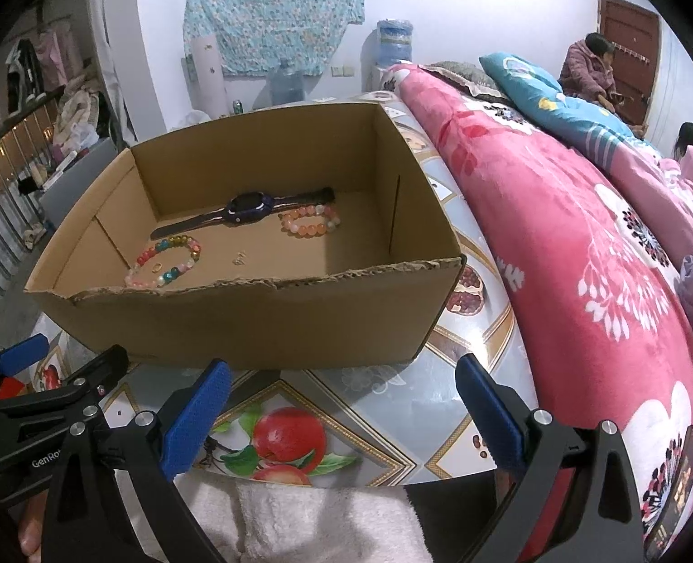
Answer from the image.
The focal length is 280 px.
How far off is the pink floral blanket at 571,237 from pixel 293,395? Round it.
13 in.

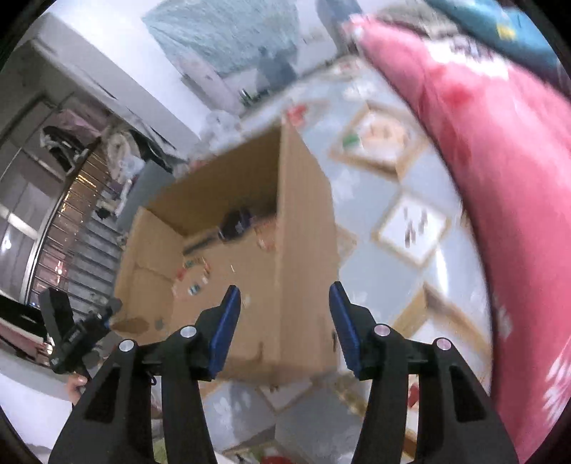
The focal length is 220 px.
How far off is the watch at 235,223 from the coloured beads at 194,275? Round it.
5 in.

